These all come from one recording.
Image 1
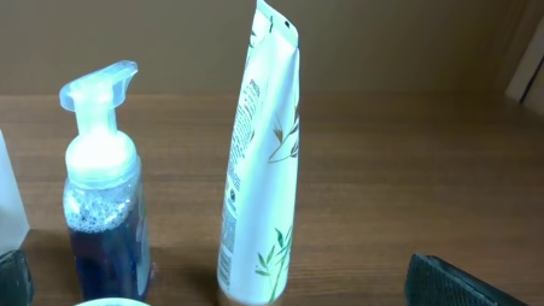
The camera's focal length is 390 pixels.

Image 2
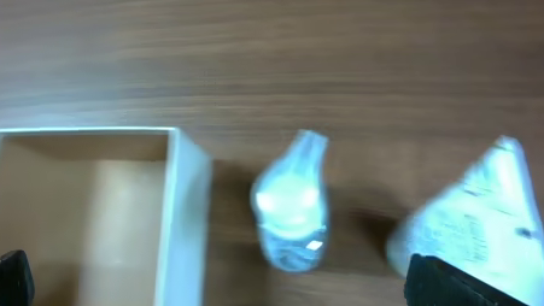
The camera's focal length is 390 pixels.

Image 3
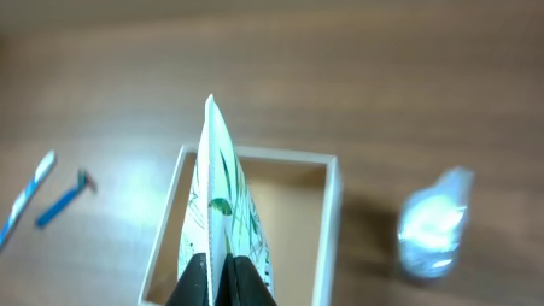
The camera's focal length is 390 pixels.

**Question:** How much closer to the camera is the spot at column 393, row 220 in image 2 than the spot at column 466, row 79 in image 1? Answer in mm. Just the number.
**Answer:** 331

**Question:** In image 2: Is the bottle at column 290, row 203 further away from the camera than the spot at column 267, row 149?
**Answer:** Nope.

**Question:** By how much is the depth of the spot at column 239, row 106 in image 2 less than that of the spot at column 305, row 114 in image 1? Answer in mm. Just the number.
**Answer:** 154

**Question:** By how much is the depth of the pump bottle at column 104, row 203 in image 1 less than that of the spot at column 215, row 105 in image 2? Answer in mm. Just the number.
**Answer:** 202

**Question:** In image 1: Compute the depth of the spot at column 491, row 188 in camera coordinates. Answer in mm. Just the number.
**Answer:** 453

